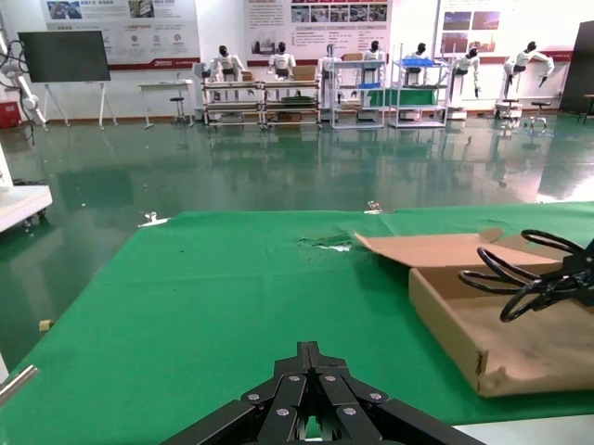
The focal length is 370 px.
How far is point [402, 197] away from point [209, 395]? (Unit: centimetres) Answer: Going straight from point [402, 197] to point [209, 395] covers 257.9 cm.
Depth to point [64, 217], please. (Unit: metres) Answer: Point [64, 217] is at a depth of 2.597 m.
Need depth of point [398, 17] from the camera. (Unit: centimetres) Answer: Measured from the camera, point [398, 17] is 533.4 cm away.
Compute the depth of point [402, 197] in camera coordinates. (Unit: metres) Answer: Point [402, 197] lies at roughly 2.776 m from the camera.
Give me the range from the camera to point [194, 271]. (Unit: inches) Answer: The estimated depth of point [194, 271] from the camera is 25.2 in.
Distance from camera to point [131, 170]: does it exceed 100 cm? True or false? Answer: True.
